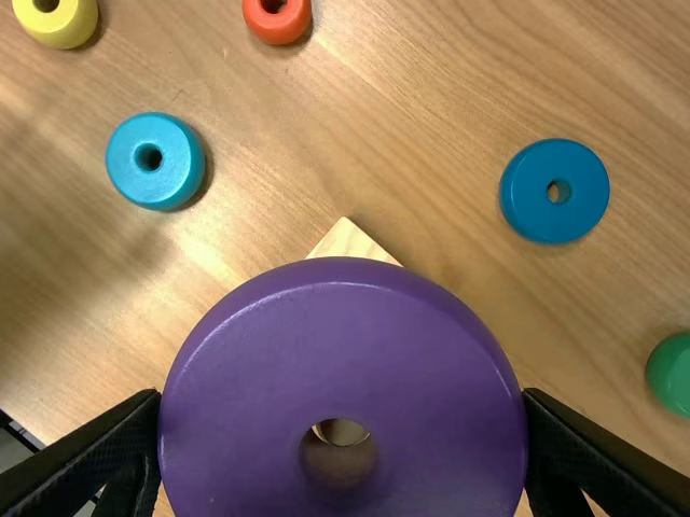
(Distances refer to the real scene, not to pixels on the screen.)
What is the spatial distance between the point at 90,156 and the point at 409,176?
21.9cm

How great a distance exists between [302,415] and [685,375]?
0.964 feet

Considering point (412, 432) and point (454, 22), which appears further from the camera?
point (454, 22)

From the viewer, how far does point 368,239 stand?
0.264m

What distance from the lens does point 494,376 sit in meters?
0.082

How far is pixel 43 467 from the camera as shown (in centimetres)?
6.1

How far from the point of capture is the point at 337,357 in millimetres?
82

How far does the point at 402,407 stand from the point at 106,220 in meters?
0.274

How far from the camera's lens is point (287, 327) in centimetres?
8.1

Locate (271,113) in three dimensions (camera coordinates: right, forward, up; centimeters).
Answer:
(-4.5, 28.1, 9.9)

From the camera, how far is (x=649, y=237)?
10.99 inches

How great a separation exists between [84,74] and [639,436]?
0.457 metres

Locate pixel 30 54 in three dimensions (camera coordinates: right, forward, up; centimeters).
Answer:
(-21.0, 28.2, 14.1)

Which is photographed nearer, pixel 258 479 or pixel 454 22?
pixel 258 479

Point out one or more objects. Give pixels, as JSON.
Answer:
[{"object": "big purple flat ring", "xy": [345, 345]}, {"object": "flat dark blue ring", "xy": [528, 194]}]

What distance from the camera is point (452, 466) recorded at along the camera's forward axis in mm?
85

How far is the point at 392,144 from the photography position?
0.918ft
